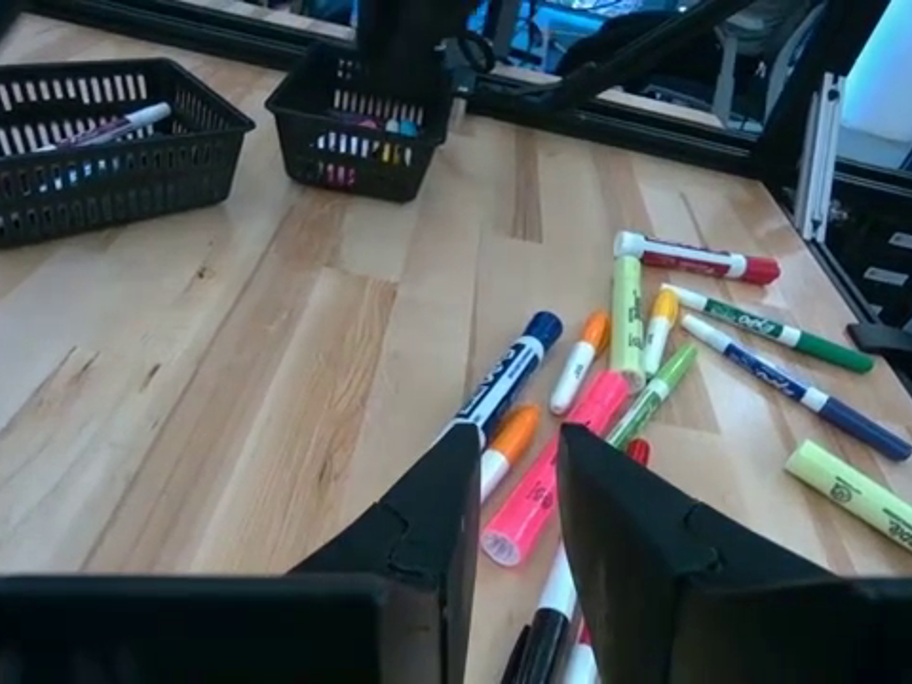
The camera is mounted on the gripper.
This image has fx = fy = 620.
Could a small rightward step, from the camera's view, help line the gripper up with the green marker seen at x=789, y=335?
=> yes
Measuring the thick blue marker seen at x=823, y=405's sideways offset from the gripper along the camera's right-to-left axis, is it negative or positive?
=> negative
